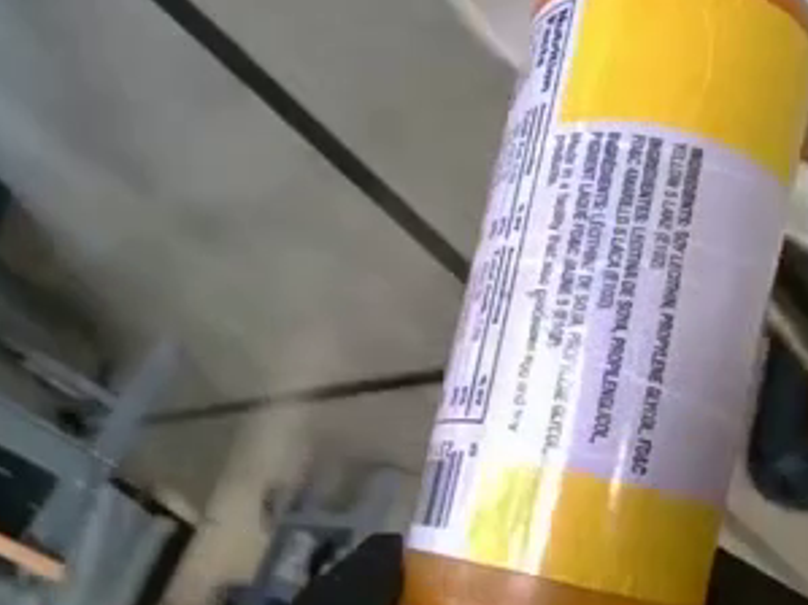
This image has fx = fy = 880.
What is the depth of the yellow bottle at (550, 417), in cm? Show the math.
Actual size: about 3.0 cm
Edge pixels: (443, 394), (734, 457)
Apparent size = sqrt((734 - 443)^2 + (457 - 394)^2) = 298 px
Depth = focal length * actual size / apparent size = 880 * 3.0 / 298 = 8.9 cm
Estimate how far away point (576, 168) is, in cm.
8.7
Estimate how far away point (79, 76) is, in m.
1.71
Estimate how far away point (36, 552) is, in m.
2.56
